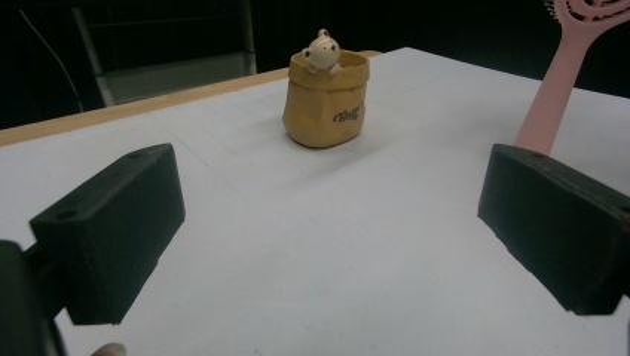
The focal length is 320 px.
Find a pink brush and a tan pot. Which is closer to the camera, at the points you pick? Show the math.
Pink brush: at (587, 18), depth ≈ 22.9 cm
Tan pot: at (324, 107), depth ≈ 29.5 cm
Comparison: 22.9 < 29.5
Closer: pink brush
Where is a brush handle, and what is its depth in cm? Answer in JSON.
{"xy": [541, 123], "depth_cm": 26.7}
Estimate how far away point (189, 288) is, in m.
0.18
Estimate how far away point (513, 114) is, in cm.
40.8
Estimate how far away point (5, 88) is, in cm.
125.1
